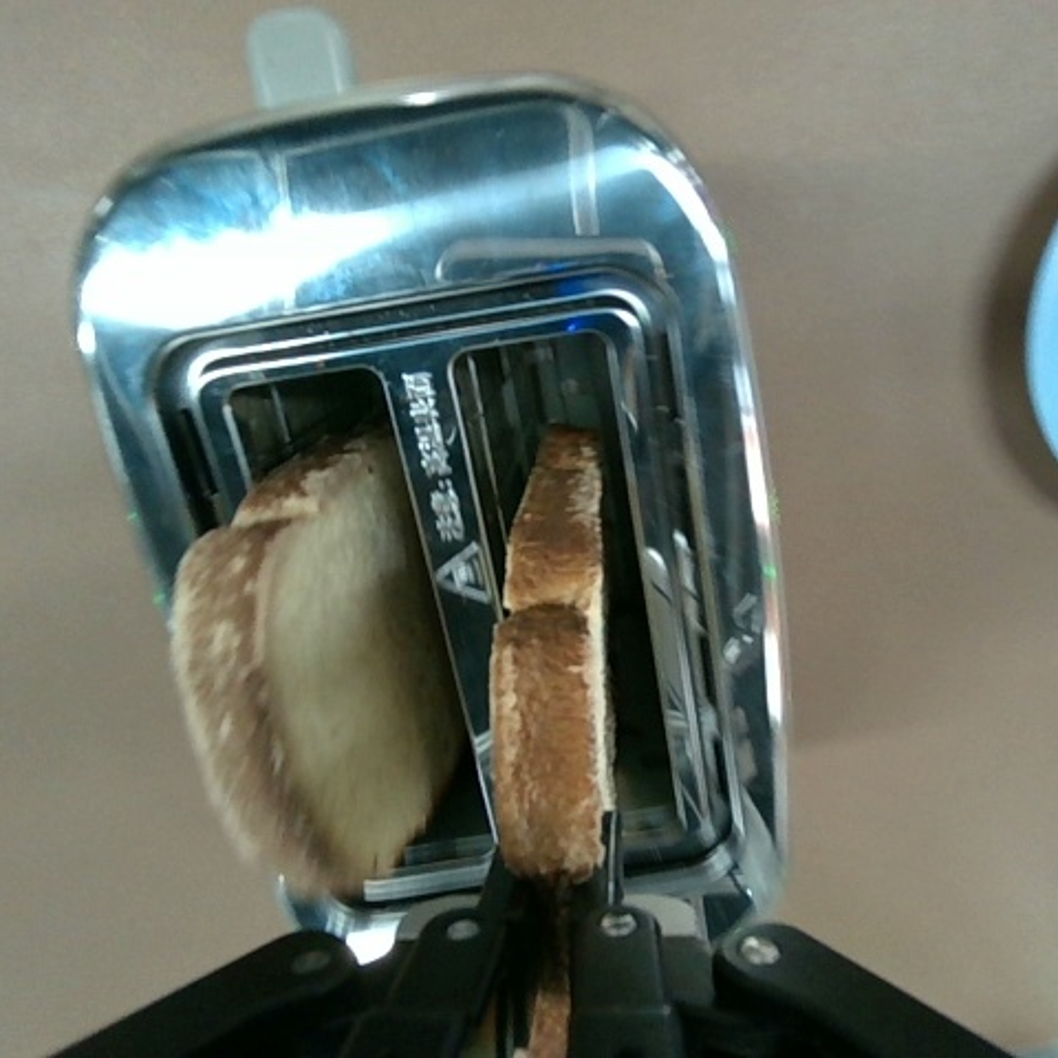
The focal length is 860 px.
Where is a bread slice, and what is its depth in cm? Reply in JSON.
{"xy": [325, 715], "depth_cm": 18.6}
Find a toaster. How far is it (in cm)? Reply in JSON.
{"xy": [461, 265], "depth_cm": 18.3}
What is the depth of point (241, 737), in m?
0.169
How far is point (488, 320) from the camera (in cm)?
18.8
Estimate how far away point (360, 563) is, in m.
0.205
